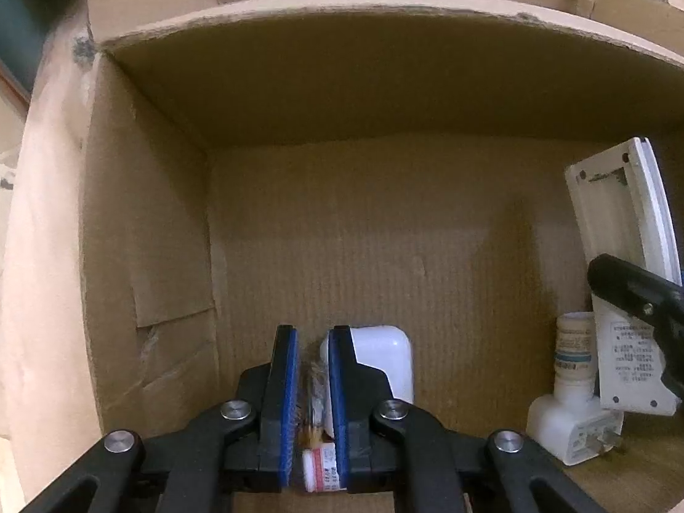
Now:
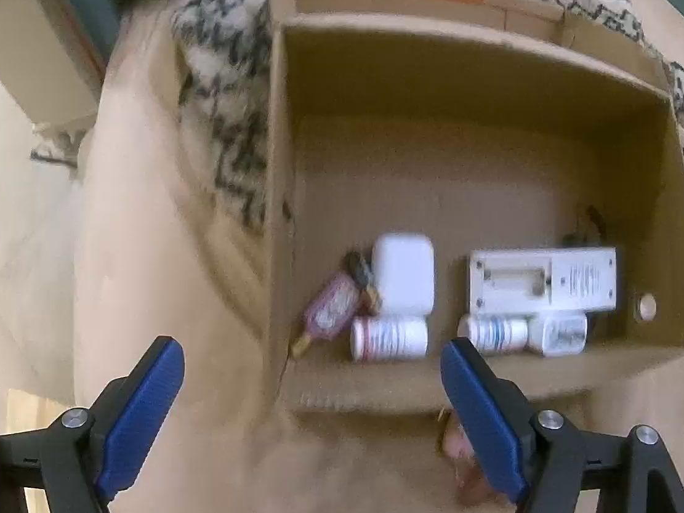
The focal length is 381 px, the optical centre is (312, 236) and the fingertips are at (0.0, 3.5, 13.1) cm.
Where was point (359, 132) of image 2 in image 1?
[298, 169]
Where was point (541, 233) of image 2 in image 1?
[569, 293]
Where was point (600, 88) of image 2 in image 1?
[651, 80]
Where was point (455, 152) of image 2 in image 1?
[445, 184]
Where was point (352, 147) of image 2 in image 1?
[288, 195]
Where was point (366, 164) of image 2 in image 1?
[310, 217]
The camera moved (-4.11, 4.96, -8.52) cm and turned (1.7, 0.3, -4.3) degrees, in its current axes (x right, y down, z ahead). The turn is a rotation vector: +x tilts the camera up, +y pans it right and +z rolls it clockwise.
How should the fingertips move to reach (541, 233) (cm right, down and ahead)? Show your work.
Same point in image 1: (569, 293)
Lens distortion: too large to triangulate
Estimated depth ≈ 26.4 cm
Right of the camera ≈ 18.3 cm
Down from the camera ≈ -0.2 cm
Offset = (right, down, depth) - fingertips = (18.3, -0.2, 26.4) - (0.0, 3.5, 13.1) = (18.3, -3.7, 13.3) cm
Would the fingertips close on that exact spot? no
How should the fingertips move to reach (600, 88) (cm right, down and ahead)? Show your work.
Same point in image 1: (651, 80)
Lens distortion: too large to triangulate
Estimated depth ≈ 19.0 cm
Right of the camera ≈ 19.7 cm
Down from the camera ≈ -10.1 cm
Offset = (right, down, depth) - fingertips = (19.7, -10.1, 19.0) - (0.0, 3.5, 13.1) = (19.7, -13.6, 5.9) cm
Would the fingertips close on that exact spot? no
